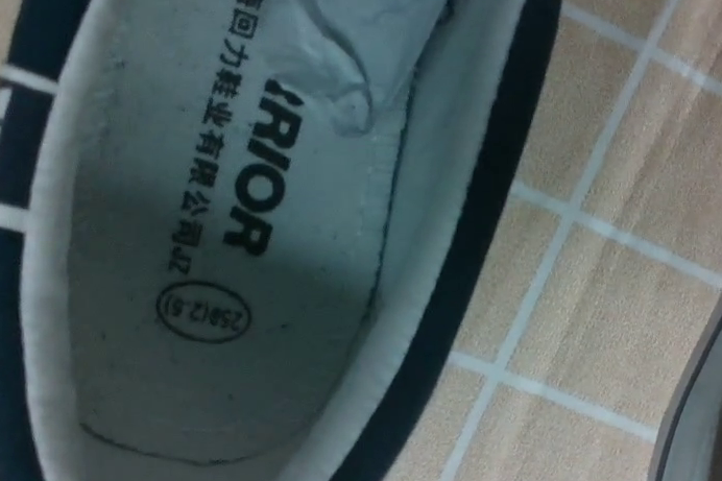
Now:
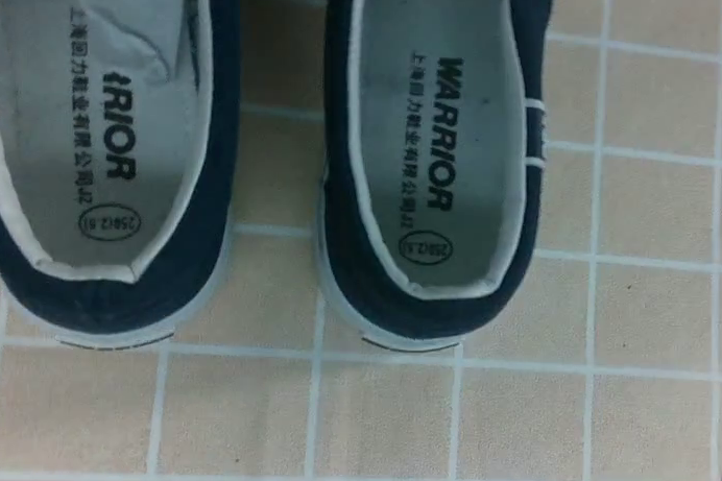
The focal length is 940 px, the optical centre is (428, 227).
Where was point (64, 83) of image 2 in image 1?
[202, 74]
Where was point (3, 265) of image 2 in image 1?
out of view
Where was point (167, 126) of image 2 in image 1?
[335, 192]
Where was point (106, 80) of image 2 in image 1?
[269, 90]
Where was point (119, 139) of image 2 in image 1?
[259, 188]
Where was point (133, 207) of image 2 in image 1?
[245, 298]
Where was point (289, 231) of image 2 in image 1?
hidden
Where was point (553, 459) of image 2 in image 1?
out of view
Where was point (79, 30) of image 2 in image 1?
out of view
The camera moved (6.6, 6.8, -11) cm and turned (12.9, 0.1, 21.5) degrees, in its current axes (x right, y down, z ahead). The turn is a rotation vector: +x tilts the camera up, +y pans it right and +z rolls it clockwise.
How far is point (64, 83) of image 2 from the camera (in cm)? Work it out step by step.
Same point in image 1: (202, 74)
Lens distortion: small
Corrected for the turn = (202, 74) rotated by (-12.9, -0.1, -21.5) degrees = (200, 376)
Disparity in y = 376 - 83 = 293 px
Pixels from centre = 376 - 227 = 149 px
Depth = (focal length × move down - pixels from centre × move ahead) / disparity = (940 × 6.8 - 149 × (-11)) / 293 = (6392 - (-1639)) / 293 = 8031 / 293 = 27.4 cm
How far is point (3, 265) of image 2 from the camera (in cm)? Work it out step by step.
Same point in image 1: out of view, so can't triangulate
Estimated depth ≈ 22.1 cm
